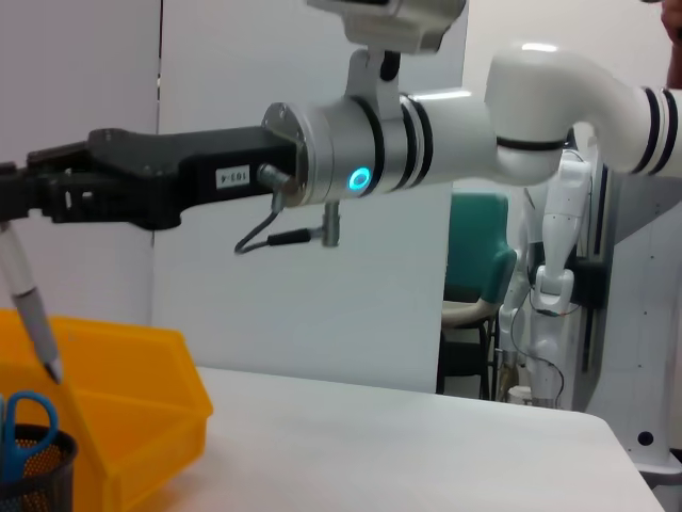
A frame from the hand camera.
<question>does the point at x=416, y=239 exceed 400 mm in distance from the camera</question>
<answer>Yes</answer>
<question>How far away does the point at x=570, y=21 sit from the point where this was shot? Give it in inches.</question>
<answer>About 94.2 in</answer>
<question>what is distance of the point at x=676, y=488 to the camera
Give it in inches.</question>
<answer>About 76.6 in</answer>
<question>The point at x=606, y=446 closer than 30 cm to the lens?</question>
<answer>No</answer>
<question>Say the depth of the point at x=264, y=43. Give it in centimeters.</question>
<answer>About 83.4 cm</answer>
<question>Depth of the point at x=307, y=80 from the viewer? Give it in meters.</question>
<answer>About 0.828 m</answer>
